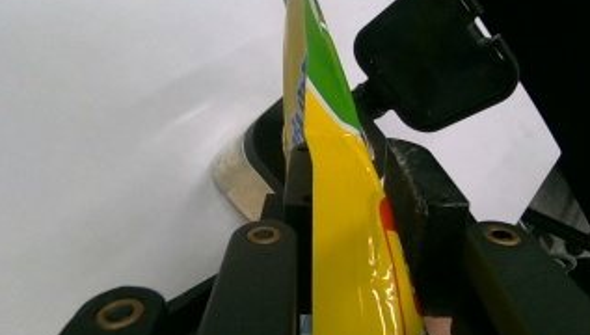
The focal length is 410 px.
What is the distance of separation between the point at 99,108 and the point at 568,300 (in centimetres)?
25.9

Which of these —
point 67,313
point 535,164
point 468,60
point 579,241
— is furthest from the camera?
point 579,241

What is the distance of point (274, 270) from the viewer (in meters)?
0.065

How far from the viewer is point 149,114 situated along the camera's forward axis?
0.871ft

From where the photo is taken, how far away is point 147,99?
26.7cm

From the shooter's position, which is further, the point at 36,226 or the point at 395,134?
the point at 395,134

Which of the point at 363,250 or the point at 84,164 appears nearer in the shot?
the point at 363,250

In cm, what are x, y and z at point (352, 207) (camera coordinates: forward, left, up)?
(8.5, -1.2, -0.8)

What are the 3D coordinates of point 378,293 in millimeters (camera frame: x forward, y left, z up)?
(73, -15, -23)

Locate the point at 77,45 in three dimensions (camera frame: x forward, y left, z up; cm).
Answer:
(25.5, 13.4, 7.5)

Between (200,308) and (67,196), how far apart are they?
0.197 m

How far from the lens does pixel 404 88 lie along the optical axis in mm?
229

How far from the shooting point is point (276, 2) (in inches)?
12.96

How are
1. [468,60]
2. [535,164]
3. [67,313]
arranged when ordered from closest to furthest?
1. [468,60]
2. [67,313]
3. [535,164]

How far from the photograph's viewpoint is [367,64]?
0.232m

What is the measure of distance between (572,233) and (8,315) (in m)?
1.525

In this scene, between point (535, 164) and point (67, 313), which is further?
point (535, 164)

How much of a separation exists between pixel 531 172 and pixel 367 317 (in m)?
0.441

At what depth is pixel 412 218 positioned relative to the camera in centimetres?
8.3

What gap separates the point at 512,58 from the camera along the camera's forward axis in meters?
0.188

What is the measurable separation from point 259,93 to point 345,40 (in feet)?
0.342

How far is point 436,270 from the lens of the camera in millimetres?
80

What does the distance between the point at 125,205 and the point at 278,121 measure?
0.359 feet
